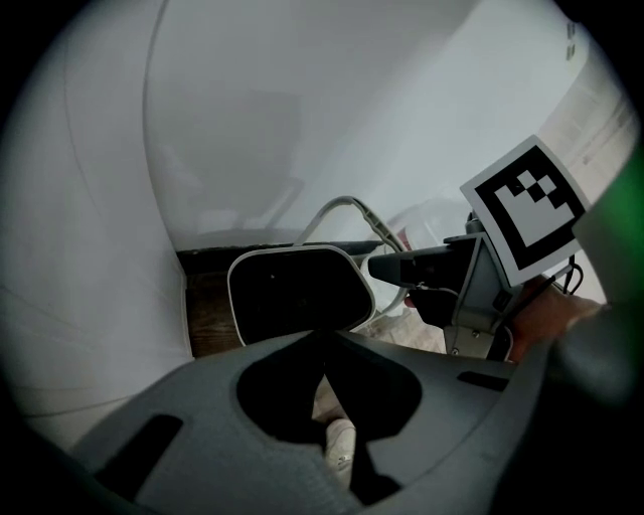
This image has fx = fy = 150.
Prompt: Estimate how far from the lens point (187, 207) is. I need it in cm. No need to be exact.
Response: roughly 20 centimeters

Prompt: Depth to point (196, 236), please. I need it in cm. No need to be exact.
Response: roughly 26 centimeters

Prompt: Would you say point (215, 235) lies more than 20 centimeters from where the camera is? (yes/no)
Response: yes

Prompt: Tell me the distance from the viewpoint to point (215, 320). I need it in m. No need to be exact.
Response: roughly 0.32 meters

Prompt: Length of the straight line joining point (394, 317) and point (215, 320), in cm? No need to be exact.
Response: roughly 65 centimeters

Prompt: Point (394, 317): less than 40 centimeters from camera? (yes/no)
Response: no

